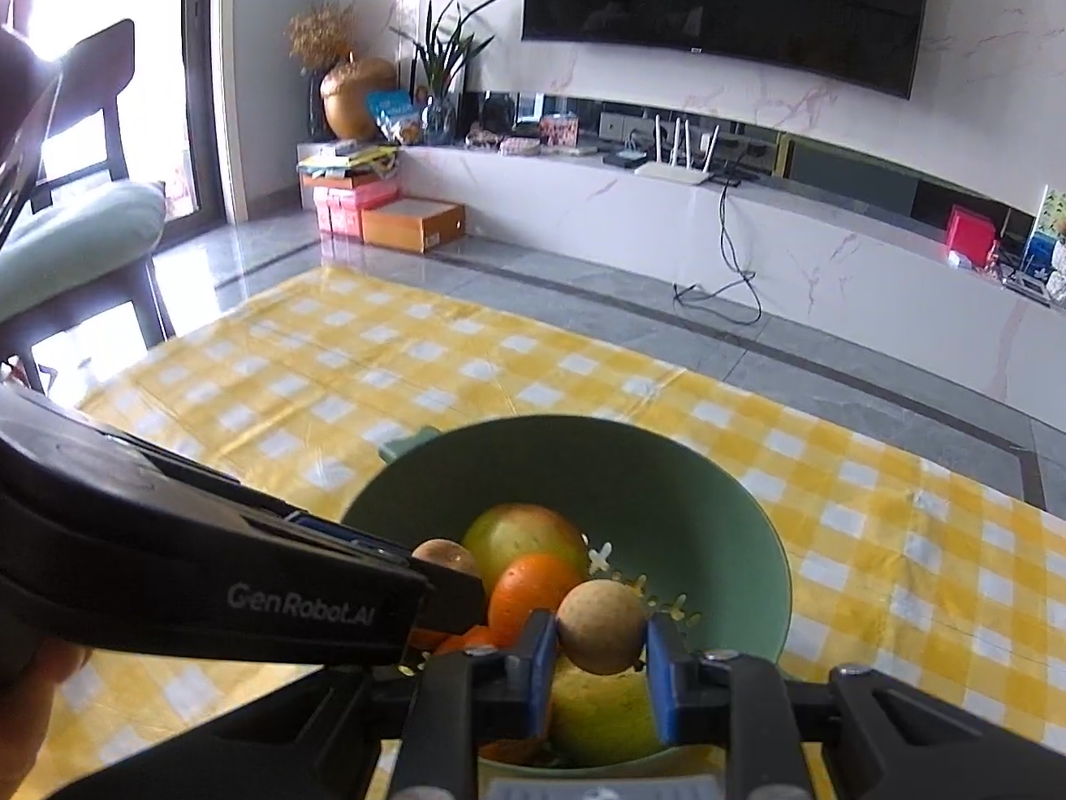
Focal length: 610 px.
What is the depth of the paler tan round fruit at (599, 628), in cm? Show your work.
Physical size ≈ 2.2 cm
Edge pixels: (591, 672), (609, 580)
Size in pixels = √((609 - 591)² + (672 - 580)²) = 94 px
Distance from the camera = focal length · physical size / size in pixels = 610 · 2.2 / 94 = 14.3 cm
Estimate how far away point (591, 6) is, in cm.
142.2
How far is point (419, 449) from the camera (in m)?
0.291
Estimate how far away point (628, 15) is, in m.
1.402
